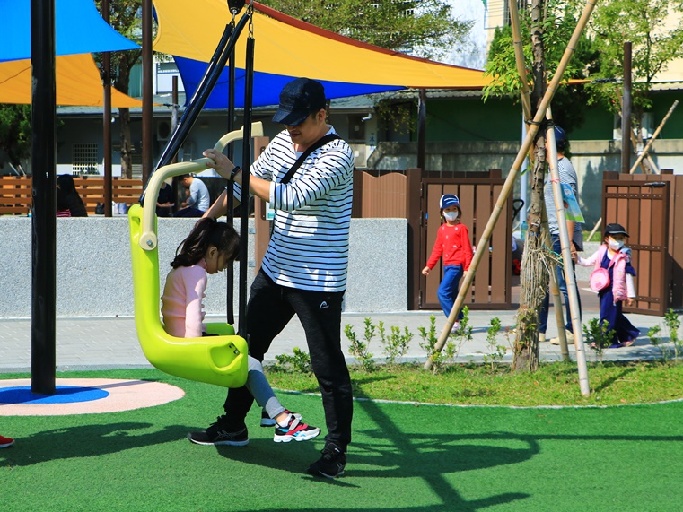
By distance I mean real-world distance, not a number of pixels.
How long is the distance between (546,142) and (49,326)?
370cm

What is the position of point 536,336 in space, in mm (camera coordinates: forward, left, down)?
(7170, -1456, 604)

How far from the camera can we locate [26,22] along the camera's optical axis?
10.6m

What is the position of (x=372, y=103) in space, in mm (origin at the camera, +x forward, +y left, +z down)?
(30597, -976, -4880)

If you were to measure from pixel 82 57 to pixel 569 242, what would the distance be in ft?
42.8

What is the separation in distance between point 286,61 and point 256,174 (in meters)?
7.90

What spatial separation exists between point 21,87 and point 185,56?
6.84m

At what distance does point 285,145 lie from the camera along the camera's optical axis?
456 centimetres

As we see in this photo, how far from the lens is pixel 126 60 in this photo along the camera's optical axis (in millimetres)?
29980

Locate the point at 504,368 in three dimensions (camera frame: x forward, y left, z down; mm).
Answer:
(7469, -1273, 874)

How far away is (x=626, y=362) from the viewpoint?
7859 mm

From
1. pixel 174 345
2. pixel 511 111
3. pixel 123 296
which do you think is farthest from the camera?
pixel 511 111

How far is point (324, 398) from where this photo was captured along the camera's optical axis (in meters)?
4.44

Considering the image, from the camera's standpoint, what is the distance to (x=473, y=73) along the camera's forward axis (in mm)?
12773

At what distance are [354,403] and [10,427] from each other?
2156mm

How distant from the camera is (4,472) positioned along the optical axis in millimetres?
4423

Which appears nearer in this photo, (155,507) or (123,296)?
(155,507)

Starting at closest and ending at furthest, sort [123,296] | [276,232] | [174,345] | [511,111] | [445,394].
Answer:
1. [174,345]
2. [276,232]
3. [445,394]
4. [123,296]
5. [511,111]

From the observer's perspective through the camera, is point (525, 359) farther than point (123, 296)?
No

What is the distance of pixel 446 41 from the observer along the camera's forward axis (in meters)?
29.8

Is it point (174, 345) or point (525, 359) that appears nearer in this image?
point (174, 345)

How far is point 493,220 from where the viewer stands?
703cm

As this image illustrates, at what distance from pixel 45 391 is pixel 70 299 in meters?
3.97
